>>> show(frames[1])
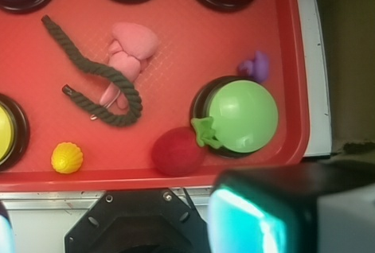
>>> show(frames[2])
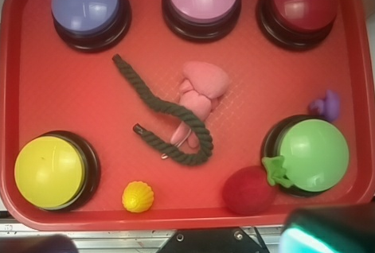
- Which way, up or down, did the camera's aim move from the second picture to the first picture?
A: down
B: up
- A: down
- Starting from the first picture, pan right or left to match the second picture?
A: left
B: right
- A: left
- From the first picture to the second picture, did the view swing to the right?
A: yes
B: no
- B: no
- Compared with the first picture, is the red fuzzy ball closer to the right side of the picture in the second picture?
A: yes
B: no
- A: yes
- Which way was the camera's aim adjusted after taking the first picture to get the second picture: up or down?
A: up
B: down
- A: up
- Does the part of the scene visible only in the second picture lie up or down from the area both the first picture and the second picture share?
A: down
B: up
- B: up
